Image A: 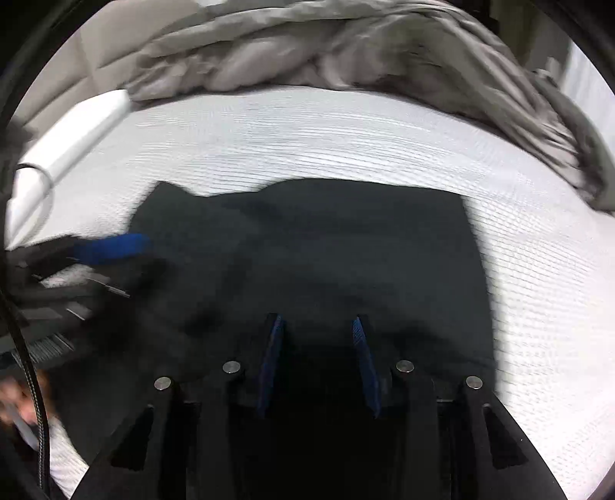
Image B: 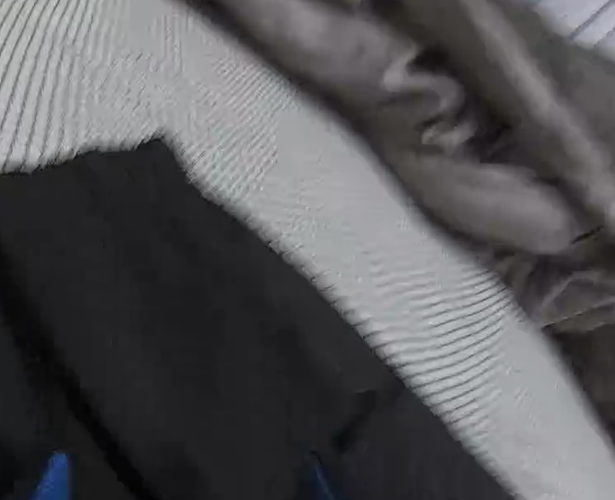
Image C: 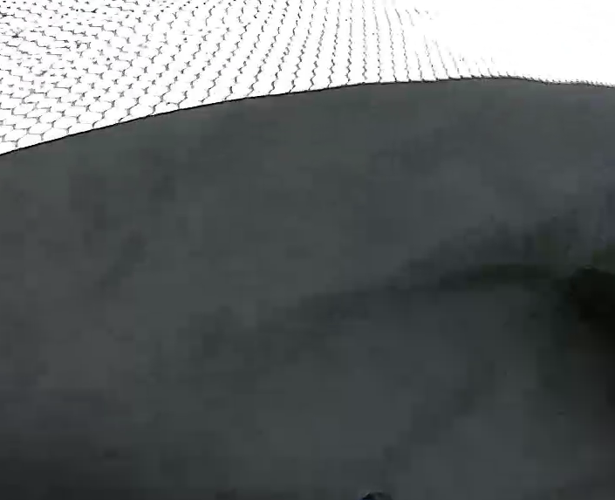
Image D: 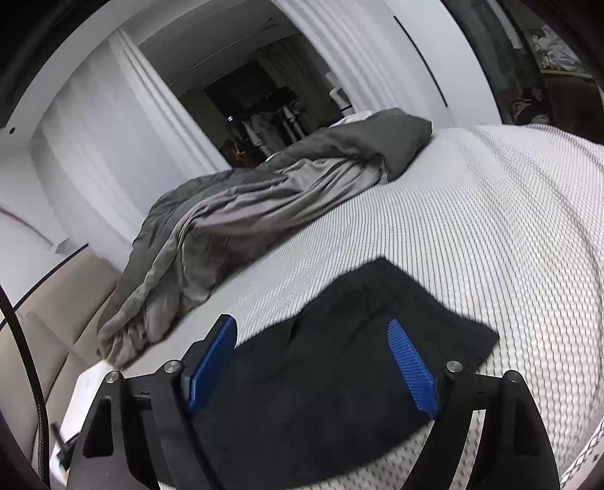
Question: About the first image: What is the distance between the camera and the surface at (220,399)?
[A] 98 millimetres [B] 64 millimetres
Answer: [B]

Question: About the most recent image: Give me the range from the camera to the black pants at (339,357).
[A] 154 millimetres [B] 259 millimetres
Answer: [B]

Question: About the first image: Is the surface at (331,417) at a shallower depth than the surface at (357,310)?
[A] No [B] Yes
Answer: [B]

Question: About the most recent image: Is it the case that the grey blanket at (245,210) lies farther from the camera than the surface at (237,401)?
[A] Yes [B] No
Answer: [A]

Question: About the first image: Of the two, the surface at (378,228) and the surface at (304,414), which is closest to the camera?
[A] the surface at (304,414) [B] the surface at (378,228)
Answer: [A]

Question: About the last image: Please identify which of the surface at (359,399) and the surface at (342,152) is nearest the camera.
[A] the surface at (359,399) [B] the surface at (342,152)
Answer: [A]

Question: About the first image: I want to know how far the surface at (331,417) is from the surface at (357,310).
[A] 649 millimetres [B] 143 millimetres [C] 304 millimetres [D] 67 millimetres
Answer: [D]

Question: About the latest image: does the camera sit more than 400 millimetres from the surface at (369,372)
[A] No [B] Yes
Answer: [A]

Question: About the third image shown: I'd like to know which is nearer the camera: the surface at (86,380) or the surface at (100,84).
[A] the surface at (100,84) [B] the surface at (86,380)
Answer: [B]

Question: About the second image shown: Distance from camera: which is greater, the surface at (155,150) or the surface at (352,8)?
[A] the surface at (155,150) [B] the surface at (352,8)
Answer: [B]

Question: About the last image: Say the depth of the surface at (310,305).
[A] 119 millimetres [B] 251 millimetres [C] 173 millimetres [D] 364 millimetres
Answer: [D]

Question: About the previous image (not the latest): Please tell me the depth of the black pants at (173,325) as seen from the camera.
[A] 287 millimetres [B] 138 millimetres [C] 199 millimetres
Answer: [B]

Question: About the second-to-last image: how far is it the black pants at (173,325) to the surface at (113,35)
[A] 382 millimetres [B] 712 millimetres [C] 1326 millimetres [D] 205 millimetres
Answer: [D]

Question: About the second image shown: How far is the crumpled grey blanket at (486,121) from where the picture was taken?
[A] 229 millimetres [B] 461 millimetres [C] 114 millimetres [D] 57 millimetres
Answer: [B]

